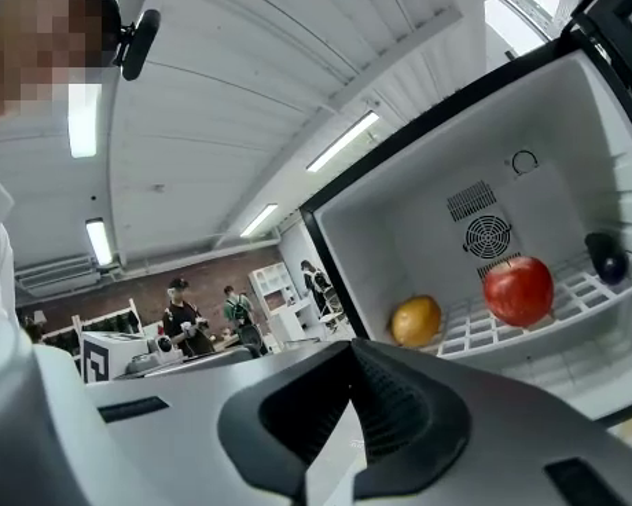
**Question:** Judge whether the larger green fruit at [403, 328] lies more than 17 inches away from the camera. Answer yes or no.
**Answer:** not visible

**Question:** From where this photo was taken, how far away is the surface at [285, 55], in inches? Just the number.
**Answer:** 52.8

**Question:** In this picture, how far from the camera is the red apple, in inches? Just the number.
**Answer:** 5.8

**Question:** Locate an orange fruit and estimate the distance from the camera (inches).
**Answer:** [415, 319], 9.8 inches

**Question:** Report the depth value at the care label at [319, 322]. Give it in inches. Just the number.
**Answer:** care label not visible

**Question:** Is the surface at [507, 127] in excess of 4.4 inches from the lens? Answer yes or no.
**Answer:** yes

